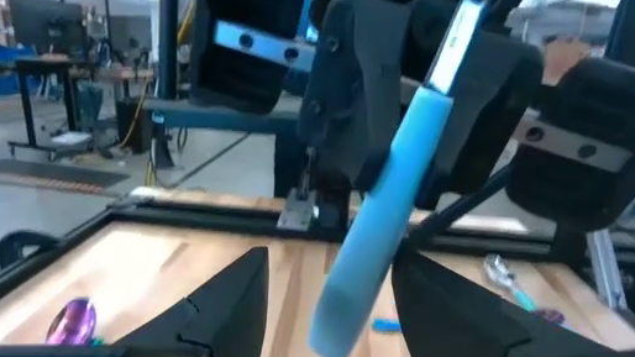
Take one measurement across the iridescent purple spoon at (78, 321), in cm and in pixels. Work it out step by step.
True span: about 3.9 cm
Opposite edges: (53, 321), (95, 321)
Apparent span = 95 - 53 = 42 px
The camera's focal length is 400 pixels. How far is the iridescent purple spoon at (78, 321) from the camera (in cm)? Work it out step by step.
Depth = focal length * true span / apparent span = 400 * 3.9 / 42 = 37.1 cm
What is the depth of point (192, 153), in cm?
416.6
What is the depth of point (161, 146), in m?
3.956
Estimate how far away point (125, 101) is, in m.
4.269
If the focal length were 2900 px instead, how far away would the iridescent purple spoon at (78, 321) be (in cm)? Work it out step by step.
Depth = focal length * true span / apparent span = 2900 * 3.9 / 42 = 269.3 cm
